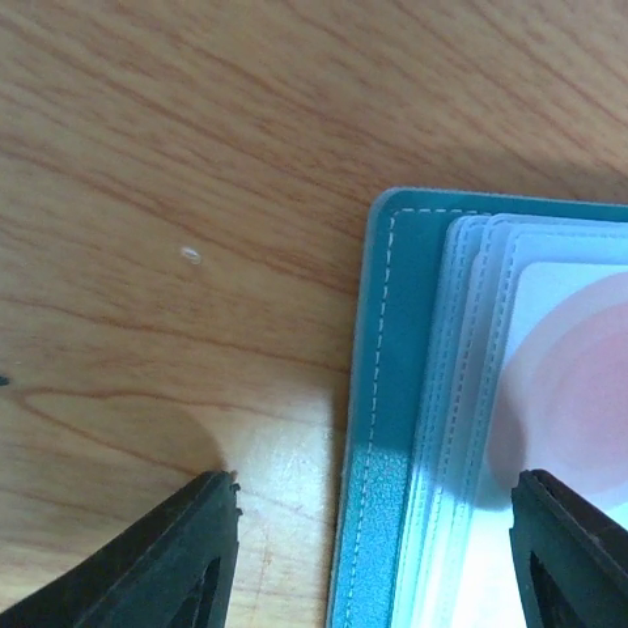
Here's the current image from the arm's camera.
how far is the card holder near (411,221) away from the gripper tips
(a) 1.5 cm
(b) 5.2 cm
(c) 9.6 cm
(d) 2.8 cm
b
